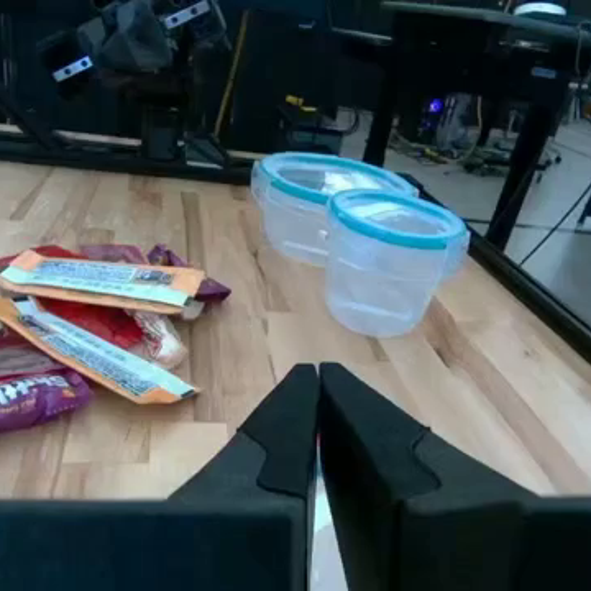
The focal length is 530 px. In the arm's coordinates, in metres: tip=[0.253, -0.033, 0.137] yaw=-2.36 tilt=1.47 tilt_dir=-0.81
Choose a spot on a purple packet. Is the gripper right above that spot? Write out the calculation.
Purple packet: at (15, 403)
Going straight down, the gripper lands: below the picture
Offset right in the picture ≈ -0.125 m
Offset up in the picture ≈ 0.144 m
Picture right, in the arm's axes = (cos(yaw), sin(yaw)) = (cos(-2.36), sin(-2.36)) = (-0.710, -0.704)
Picture up, in the arm's axes = (-sin(yaw), cos(yaw)) = (0.704, -0.710)
Move = offset right × picture right + offset up × picture up = -0.125 × (-0.710, -0.704) + 0.144 × (0.704, -0.710) = (0.190, -0.014) m
Target = tip + move = (0.253, -0.033) + (0.190, -0.014) = (0.443, -0.047) m
Distance to move = √(0.190² + (-0.014)²) = 0.191 m
Lined up (within 0.02 m)? 0.191 ≥ 0.02, so no
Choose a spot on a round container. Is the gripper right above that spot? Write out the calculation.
Round container: at (398, 240)
Going straight down, the gripper lands: below the picture
Offset right in the picture ≈ 0.091 m
Offset up in the picture ≈ 0.256 m
Picture right, in the arm's axes = (cos(yaw), sin(yaw)) = (cos(-2.36), sin(-2.36)) = (-0.710, -0.704)
Picture up, in the arm's axes = (-sin(yaw), cos(yaw)) = (0.704, -0.710)
Move = offset right × picture right + offset up × picture up = 0.091 × (-0.710, -0.704) + 0.256 × (0.704, -0.710) = (0.116, -0.246) m
Target = tip + move = (0.253, -0.033) + (0.116, -0.246) = (0.369, -0.279) m
Distance to move = √(0.116² + (-0.246)²) = 0.272 m
Lined up (within 0.02 m)? 0.272 ≥ 0.02, so no
